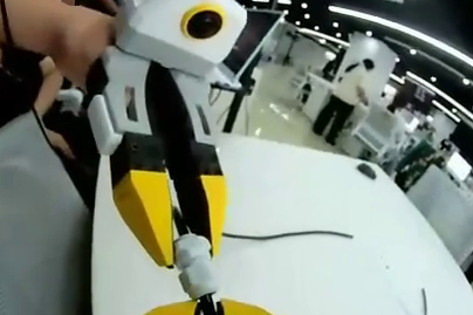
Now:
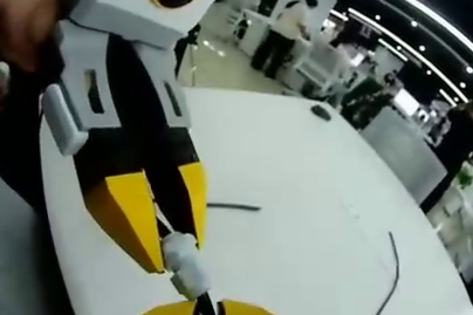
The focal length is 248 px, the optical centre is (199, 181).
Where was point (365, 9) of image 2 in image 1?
[422, 72]
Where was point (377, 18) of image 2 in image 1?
[433, 80]
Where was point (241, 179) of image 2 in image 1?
[275, 216]
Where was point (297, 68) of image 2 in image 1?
[355, 133]
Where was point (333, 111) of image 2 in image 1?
[379, 171]
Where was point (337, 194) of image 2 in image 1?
[370, 244]
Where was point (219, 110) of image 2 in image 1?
[266, 158]
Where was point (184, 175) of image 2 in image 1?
moved
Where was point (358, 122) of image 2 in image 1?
[408, 186]
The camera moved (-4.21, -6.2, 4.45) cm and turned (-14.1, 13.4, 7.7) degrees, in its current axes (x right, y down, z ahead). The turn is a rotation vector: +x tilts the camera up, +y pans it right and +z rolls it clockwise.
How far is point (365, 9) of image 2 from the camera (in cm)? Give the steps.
Match in image 1: (422, 72)
Lens distortion: too large to triangulate
Estimated depth ~ 371.3 cm
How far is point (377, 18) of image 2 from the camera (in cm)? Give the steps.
Match in image 1: (433, 80)
Lens distortion: too large to triangulate
Estimated depth ~ 362.9 cm
